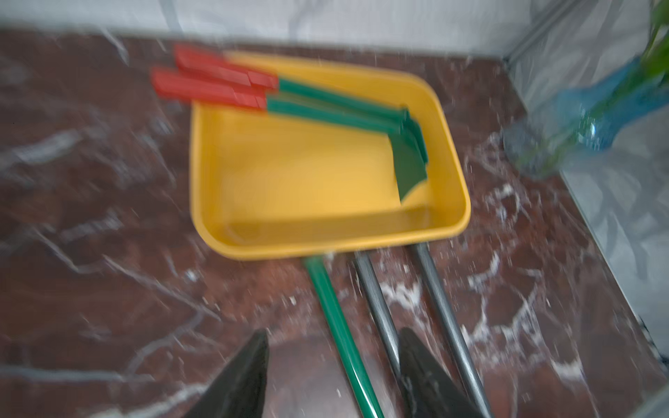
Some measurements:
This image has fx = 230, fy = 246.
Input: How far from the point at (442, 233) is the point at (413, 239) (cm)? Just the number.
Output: 4.4
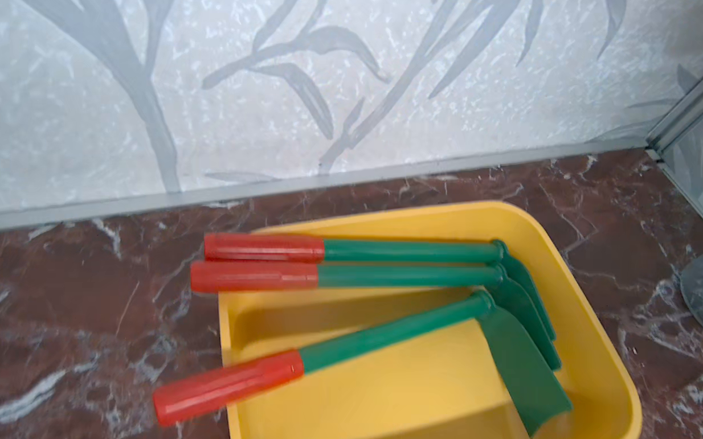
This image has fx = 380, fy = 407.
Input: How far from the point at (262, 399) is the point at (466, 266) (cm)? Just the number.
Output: 25.9
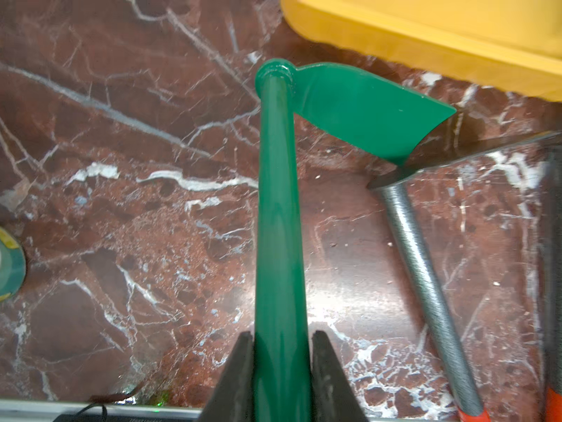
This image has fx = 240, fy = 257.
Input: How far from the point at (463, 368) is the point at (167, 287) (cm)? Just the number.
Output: 30.2
